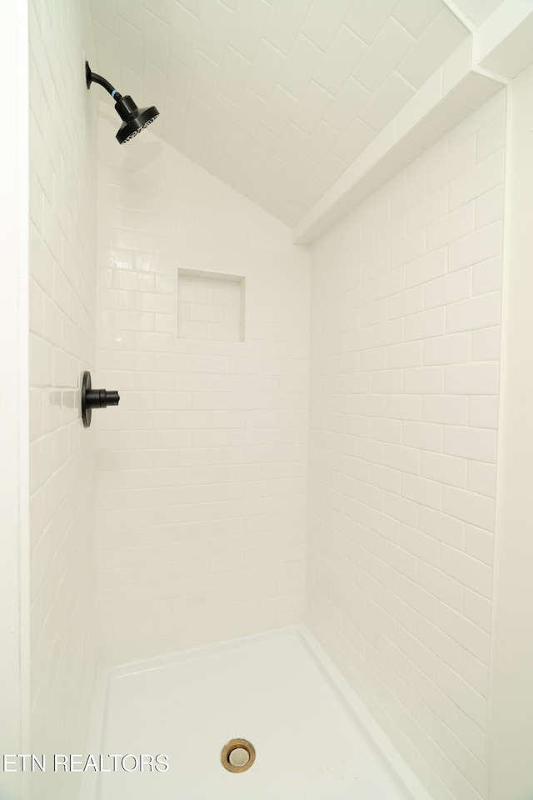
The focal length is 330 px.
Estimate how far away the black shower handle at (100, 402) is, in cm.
109.5
